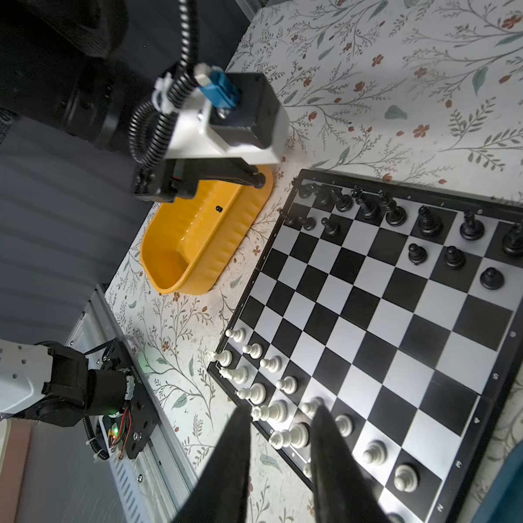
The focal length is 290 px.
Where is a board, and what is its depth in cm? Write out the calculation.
Location: (393, 338)
Edge pixels: (253, 271), (513, 379)
Size in the image = √((513 - 253)² + (379 - 271)²) = 282 px
True size ≈ 27.6 cm
Depth = focal length · true size / size in the image = 290 · 27.6 / 282 = 28.4 cm
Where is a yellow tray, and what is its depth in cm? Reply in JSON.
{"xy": [193, 238], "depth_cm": 52.5}
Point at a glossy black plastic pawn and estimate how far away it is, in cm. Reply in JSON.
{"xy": [431, 225], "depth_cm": 26.5}
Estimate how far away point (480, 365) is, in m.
0.22
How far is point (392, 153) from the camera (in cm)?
34.4
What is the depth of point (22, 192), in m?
0.55
